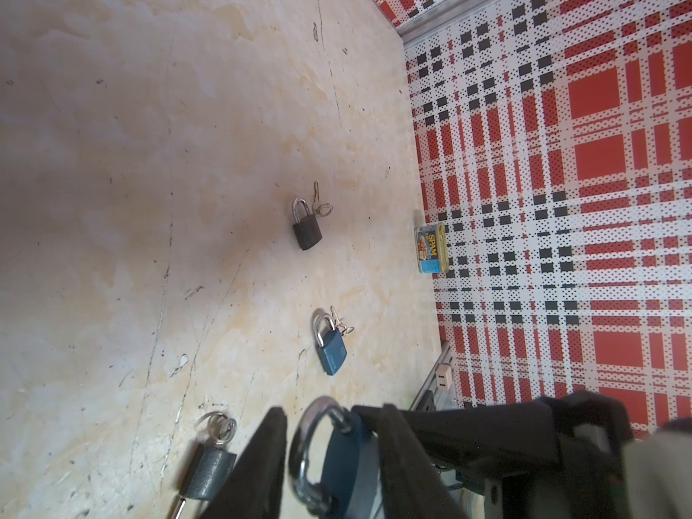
Prompt: State the distance between the gripper fingertips and the padlock at [307, 229]. I need it in mm. A rough figure will do. Answer in JSON.
Response: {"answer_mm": 232}

